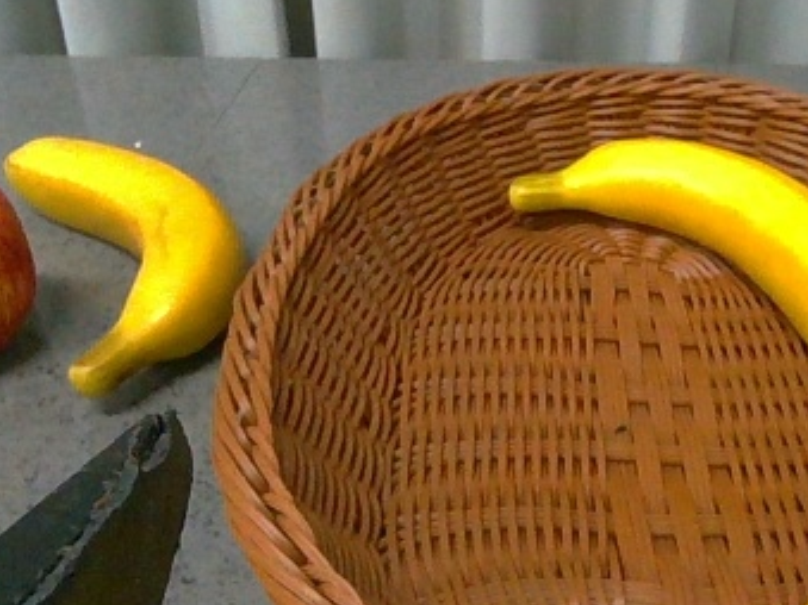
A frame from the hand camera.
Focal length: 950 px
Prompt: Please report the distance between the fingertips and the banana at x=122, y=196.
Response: 335 mm

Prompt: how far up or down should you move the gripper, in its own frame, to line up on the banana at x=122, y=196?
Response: 121 mm down

